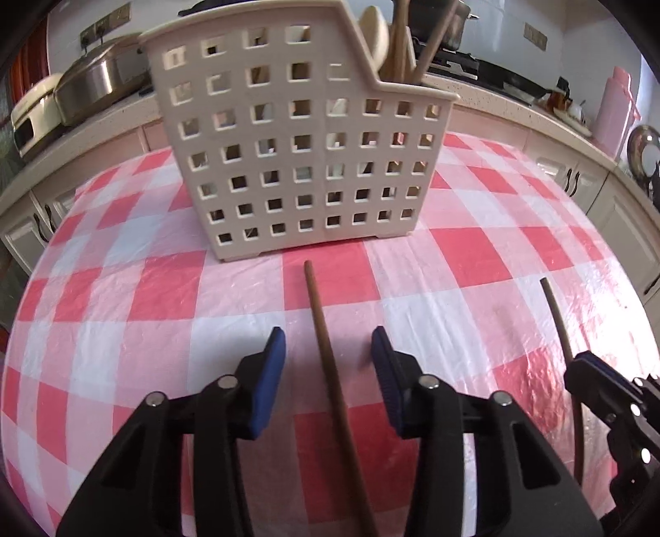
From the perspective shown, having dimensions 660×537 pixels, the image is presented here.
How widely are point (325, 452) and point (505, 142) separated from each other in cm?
56.8

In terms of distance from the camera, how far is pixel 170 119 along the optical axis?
8.2 cm

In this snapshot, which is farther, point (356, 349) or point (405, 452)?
point (356, 349)

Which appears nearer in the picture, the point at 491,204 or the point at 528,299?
the point at 528,299

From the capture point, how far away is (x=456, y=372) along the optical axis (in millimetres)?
119

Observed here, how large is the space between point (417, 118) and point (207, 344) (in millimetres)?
165

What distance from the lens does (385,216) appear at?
0.17m

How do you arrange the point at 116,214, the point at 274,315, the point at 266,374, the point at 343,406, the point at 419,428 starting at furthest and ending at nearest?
the point at 116,214 → the point at 274,315 → the point at 343,406 → the point at 266,374 → the point at 419,428

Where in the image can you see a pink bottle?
(619, 111)

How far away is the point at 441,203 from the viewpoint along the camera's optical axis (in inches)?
8.40

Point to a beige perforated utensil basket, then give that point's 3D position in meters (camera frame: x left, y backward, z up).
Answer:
[297, 140], at (0.015, -0.111, 0.064)

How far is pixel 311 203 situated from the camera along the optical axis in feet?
0.47

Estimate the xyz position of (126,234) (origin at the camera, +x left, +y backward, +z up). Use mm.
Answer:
(194, -184, 36)

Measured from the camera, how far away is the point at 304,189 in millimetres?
133

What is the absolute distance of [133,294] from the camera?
145 millimetres

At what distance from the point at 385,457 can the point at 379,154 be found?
5.95 inches

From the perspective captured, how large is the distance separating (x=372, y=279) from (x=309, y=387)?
7.6 cm

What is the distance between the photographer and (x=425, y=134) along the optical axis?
0.12 meters

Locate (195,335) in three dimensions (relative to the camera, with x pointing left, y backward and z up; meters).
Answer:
(0.077, -0.130, -0.037)

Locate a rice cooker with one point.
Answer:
(98, 78)
